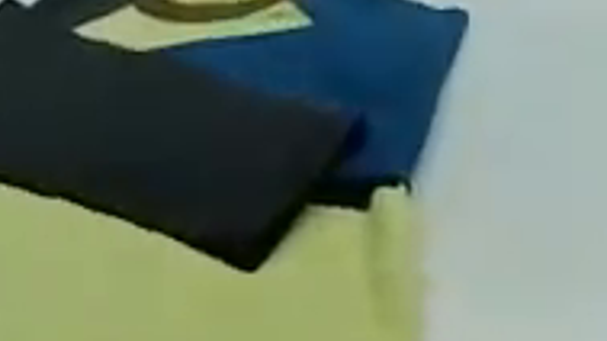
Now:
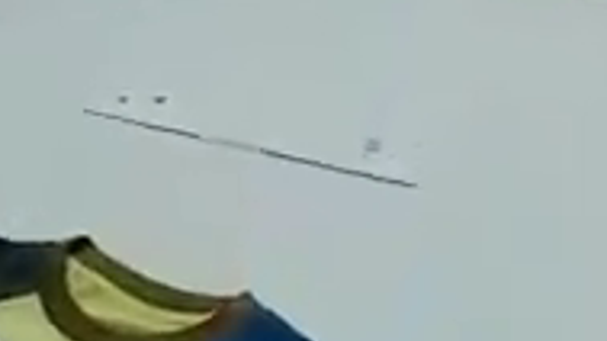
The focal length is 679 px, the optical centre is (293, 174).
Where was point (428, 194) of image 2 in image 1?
out of view
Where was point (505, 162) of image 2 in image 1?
out of view
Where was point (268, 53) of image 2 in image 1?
out of view
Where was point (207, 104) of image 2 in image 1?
out of view
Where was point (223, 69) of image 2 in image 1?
out of view
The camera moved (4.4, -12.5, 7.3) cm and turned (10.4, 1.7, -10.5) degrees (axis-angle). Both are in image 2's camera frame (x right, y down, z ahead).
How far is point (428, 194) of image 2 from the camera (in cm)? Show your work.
Match in image 1: out of view, so can't triangulate
Depth by eye ≈ 48.7 cm
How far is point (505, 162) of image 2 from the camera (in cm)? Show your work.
Match in image 1: out of view, so can't triangulate
Depth by eye ≈ 52.3 cm
